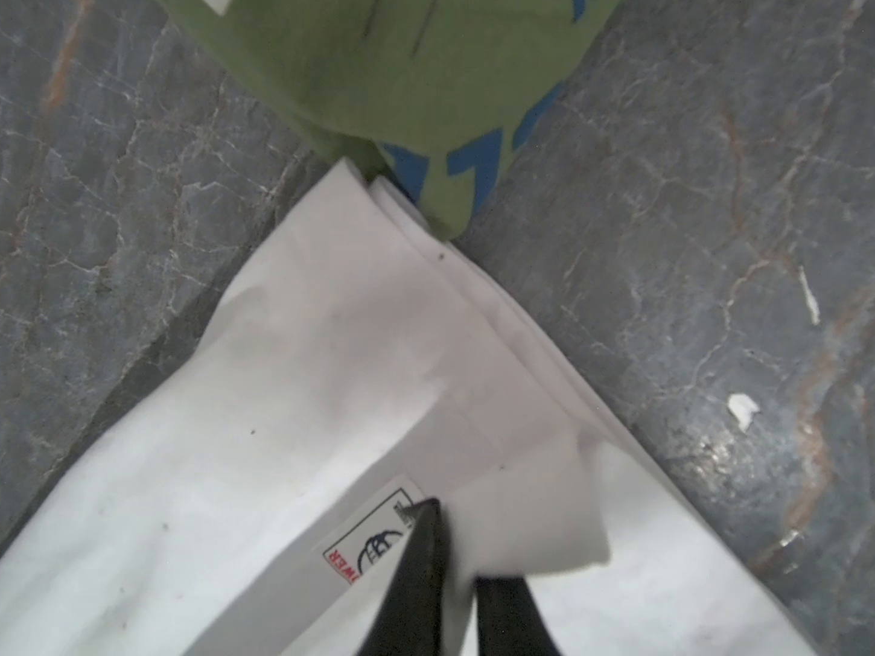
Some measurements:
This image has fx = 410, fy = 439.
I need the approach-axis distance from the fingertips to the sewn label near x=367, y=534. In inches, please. Still 0.8 inches.
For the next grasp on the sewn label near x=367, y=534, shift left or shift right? Left!
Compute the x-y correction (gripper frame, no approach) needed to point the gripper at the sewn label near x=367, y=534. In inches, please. Go 1.3 inches to the left and 1.3 inches down.
